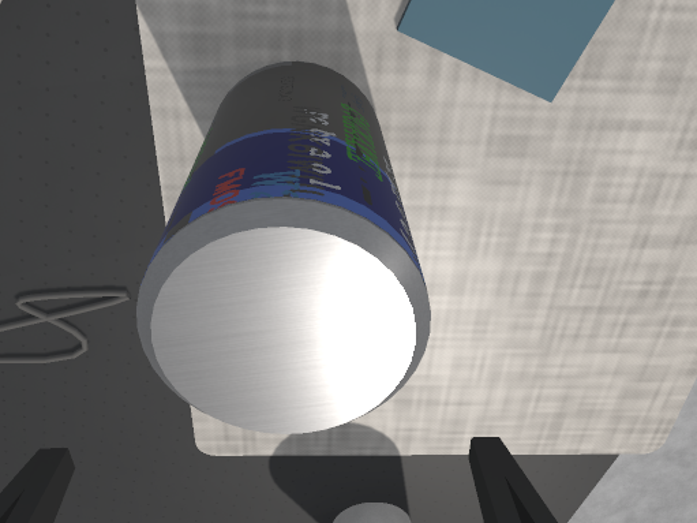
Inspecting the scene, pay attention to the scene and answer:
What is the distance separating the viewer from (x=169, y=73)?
8.52 inches

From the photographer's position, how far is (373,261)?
0.120 m

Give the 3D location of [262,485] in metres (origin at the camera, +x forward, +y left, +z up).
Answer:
(0.342, 0.050, -0.131)

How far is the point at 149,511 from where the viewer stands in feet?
1.147

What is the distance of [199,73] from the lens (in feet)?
0.712

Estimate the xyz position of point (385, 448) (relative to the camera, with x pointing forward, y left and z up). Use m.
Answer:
(0.328, -0.021, -0.105)

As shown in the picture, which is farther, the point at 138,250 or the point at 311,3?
the point at 138,250

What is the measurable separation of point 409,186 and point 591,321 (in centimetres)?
11.8

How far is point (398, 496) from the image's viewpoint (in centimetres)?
35.3

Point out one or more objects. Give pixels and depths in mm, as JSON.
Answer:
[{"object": "tile", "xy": [517, 6], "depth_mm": 207}, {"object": "can", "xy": [287, 262], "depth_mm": 119}]

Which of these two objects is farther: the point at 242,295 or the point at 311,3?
the point at 311,3

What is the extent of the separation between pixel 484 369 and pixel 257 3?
20.0cm

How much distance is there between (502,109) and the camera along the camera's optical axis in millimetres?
230

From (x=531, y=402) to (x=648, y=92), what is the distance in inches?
6.49

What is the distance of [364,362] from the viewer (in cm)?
13.4

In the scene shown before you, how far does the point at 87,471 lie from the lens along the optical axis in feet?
1.079

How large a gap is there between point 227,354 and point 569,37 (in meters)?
0.168
